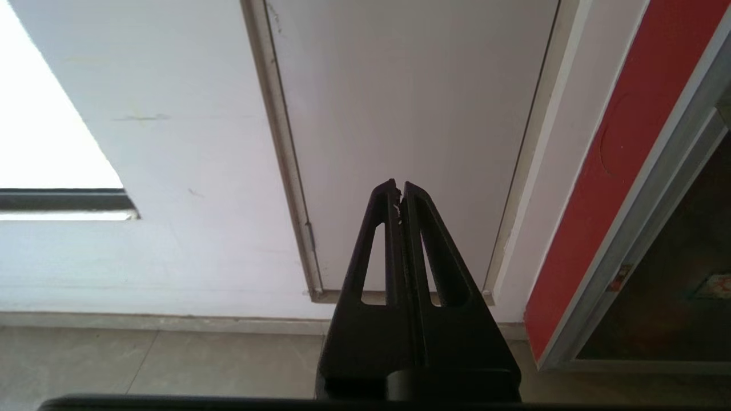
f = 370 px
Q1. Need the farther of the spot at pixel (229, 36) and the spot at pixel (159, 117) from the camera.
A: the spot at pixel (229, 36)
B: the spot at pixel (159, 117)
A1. B: the spot at pixel (159, 117)

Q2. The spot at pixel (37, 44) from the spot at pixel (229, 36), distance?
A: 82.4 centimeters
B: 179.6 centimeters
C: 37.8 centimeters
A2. C: 37.8 centimeters

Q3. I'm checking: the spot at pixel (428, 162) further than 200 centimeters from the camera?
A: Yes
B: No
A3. B: No

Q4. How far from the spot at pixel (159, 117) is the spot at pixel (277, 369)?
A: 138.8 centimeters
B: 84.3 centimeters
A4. B: 84.3 centimeters

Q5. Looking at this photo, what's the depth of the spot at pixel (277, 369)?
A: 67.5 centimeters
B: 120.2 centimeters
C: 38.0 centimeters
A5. B: 120.2 centimeters

